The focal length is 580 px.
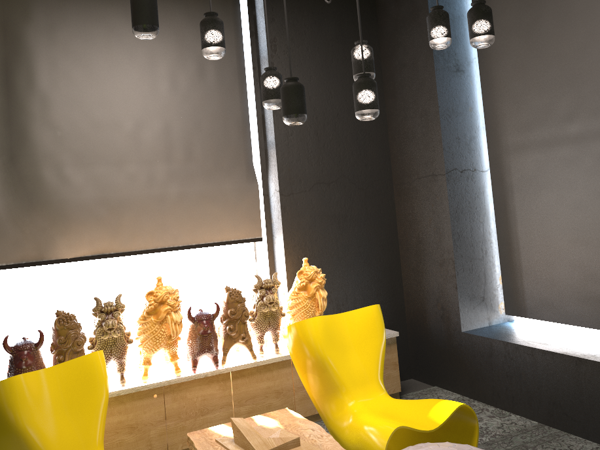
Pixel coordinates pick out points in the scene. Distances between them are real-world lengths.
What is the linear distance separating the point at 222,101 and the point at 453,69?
187 centimetres

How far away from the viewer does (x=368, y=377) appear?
3576mm

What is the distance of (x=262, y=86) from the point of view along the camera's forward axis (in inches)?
124

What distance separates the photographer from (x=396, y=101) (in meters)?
4.92

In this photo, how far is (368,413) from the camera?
3.27 m

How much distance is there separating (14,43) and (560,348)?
4.20 meters

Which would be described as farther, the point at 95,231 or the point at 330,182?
the point at 330,182

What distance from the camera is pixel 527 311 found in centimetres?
448

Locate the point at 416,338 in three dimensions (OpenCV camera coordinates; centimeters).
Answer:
(98, 95, 503)

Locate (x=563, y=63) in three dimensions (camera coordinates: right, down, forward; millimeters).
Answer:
(1812, -1115, 3943)

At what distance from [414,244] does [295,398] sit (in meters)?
1.62

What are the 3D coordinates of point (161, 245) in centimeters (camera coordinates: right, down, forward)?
(-105, 15, 438)

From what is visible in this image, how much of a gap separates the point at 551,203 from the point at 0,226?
3826 millimetres

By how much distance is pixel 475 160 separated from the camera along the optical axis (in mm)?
4624

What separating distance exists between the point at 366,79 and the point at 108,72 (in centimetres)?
227

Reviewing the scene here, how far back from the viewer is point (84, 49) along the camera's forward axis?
4120mm

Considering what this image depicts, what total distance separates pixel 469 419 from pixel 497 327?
1.45 meters

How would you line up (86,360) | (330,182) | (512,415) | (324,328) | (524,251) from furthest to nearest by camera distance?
(330,182) → (524,251) → (512,415) → (324,328) → (86,360)

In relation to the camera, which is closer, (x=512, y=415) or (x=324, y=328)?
(x=324, y=328)

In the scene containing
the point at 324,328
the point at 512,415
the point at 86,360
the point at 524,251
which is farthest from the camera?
the point at 524,251

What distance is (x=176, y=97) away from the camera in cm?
444

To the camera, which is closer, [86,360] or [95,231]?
[86,360]

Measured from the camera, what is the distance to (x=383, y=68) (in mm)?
5046
